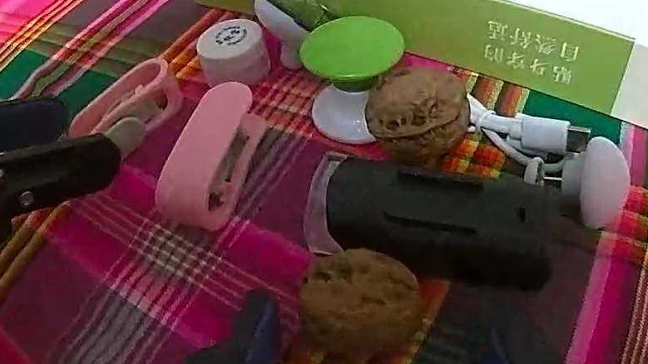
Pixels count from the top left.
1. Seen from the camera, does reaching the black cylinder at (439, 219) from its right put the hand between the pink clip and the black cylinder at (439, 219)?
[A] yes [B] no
[B] no
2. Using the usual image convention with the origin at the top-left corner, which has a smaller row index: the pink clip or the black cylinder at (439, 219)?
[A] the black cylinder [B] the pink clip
[B] the pink clip
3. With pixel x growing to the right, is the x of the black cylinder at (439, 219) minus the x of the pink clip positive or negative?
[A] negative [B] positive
[B] positive
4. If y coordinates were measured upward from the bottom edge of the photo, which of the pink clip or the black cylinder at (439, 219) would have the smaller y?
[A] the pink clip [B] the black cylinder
[B] the black cylinder
